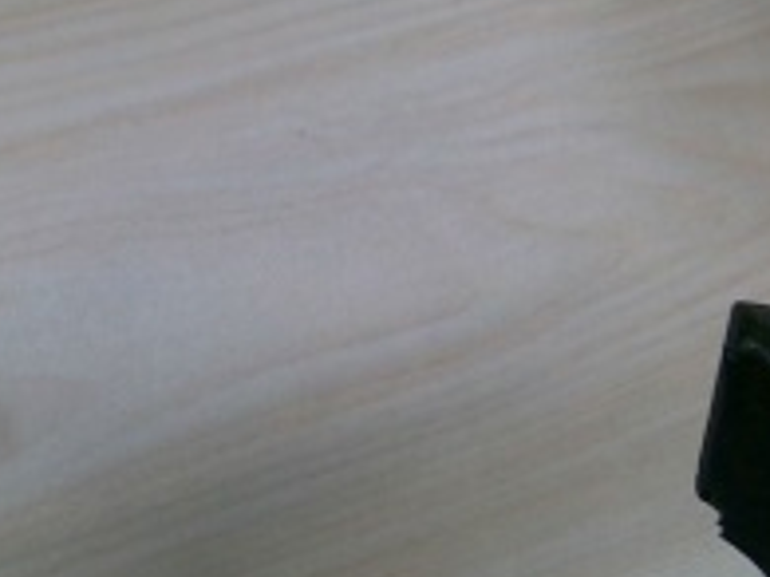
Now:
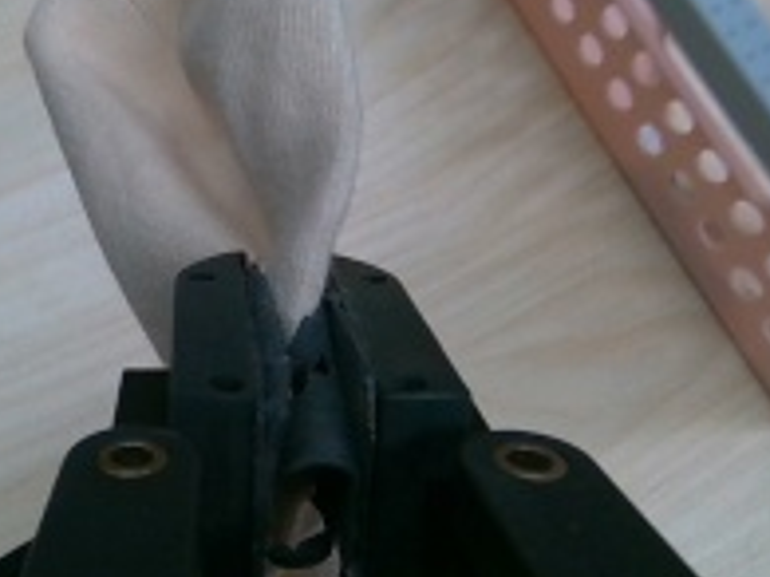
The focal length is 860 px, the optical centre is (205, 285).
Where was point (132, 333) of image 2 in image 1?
[188, 0]
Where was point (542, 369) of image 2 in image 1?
[747, 113]
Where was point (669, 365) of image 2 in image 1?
out of view
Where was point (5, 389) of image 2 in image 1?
[10, 41]
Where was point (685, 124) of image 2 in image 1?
out of view
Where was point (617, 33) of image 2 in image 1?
out of view
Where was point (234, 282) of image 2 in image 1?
moved
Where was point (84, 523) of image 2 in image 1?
on the gripper
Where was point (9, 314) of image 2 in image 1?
out of view
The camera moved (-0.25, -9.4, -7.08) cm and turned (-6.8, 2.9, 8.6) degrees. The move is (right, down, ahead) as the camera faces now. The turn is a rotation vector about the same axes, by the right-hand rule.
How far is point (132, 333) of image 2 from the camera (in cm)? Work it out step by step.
Match in image 1: (188, 0)
Lens distortion: small
Without the rotation = (188, 0) rotated by (6.8, -2.9, -8.6) degrees = (90, -110)
Disparity in y = -110 - 333 = -443 px
Pixels from centre = -110 - 285 = -395 px
Depth = (focal length * move down - pixels from centre * move ahead) / disparity = (860 * (-9.4) - (-395) * (-7.08)) / (-443) = (-8084 - 2796.6) / (-443) = -10880.6 / (-443) = 24.6 cm
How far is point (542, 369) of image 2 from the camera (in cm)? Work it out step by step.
Match in image 1: (747, 113)
Lens distortion: small
Without the rotation = (747, 113) rotated by (6.8, -2.9, -8.6) degrees = (667, -67)
Disparity in y = -67 - 369 = -436 px
Pixels from centre = -67 - 285 = -352 px
Depth = (focal length * move down - pixels from centre * move ahead) / disparity = (860 * (-9.4) - (-352) * (-7.08)) / (-436) = (-8084 - 2492.16) / (-436) = -10576.16 / (-436) = 24.3 cm
